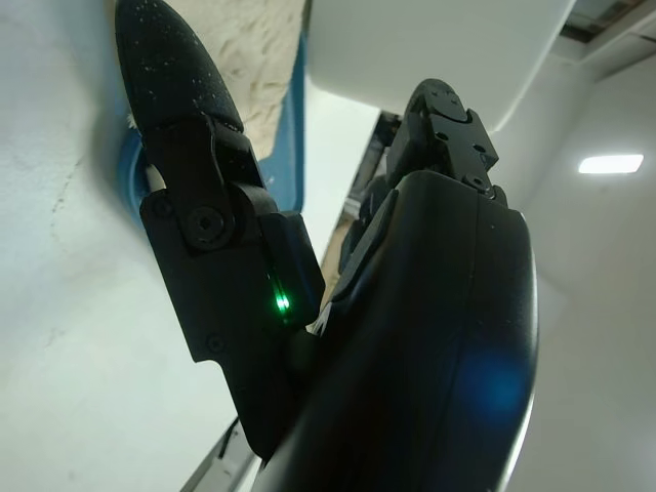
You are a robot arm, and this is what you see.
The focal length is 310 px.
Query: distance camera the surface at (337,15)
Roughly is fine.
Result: Depth: 21cm.
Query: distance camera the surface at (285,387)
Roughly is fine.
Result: Depth: 7cm.
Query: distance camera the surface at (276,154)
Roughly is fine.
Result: Depth: 25cm.
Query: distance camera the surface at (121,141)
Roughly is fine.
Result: Depth: 14cm.
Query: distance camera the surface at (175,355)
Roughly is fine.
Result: Depth: 27cm.
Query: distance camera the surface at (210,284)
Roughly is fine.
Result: Depth: 7cm.
